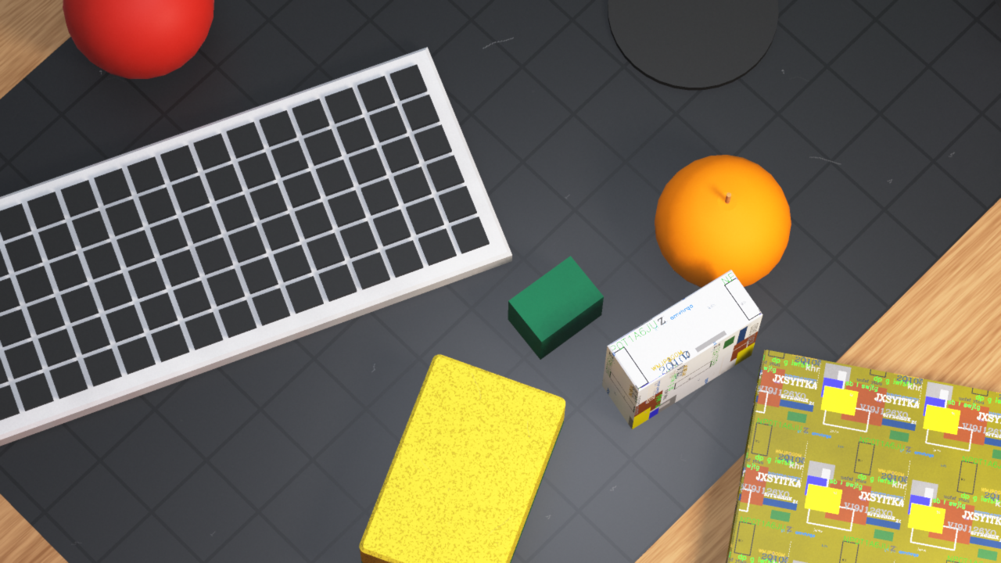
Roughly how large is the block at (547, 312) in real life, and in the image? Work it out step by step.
Real size: about 4.7 cm
Endpoints: (520, 333), (590, 281)
Apparent size = sqrt((590 - 520)^2 + (333 - 281)^2) = 87 px
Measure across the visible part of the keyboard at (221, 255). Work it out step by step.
Real size: about 13.1 cm
Endpoints: (178, 135), (257, 352)
Apparent size = sqrt((257 - 178)^2 + (352 - 135)^2) = 231 px
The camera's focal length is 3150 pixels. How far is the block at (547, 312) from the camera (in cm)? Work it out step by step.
Distance from the camera = focal length * real size / apparent size = 3150 * 4.7 / 87 = 170.2 cm
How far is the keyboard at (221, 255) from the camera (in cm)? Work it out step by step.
Distance from the camera = focal length * real size / apparent size = 3150 * 13.1 / 231 = 178.6 cm
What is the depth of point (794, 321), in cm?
169.9
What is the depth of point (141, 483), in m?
1.667
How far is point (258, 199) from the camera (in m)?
1.701
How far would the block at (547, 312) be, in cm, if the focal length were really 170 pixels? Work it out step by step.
Distance from the camera = focal length * real size / apparent size = 170 * 4.7 / 87 = 9.2 cm
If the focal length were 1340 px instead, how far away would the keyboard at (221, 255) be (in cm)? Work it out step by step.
Distance from the camera = focal length * real size / apparent size = 1340 * 13.1 / 231 = 76.0 cm
